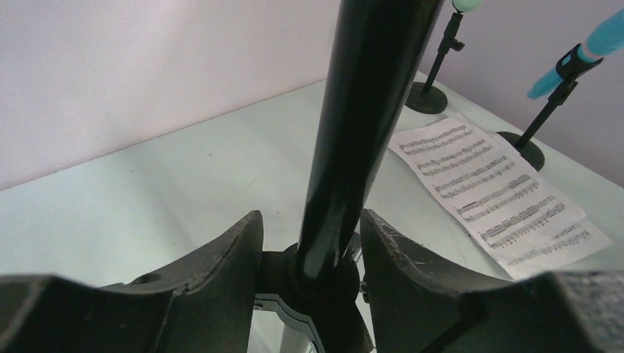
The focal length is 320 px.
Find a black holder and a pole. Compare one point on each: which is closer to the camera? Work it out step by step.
Black holder: at (570, 69), depth: about 50.3 cm
Pole: at (384, 26), depth: about 7.0 cm
Comparison: 7.0 < 50.3
Closer to the camera: pole
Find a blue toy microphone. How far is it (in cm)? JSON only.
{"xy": [603, 43], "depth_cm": 44.3}
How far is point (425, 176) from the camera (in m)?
0.56
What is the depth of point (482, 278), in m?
0.07
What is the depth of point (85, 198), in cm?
43.9
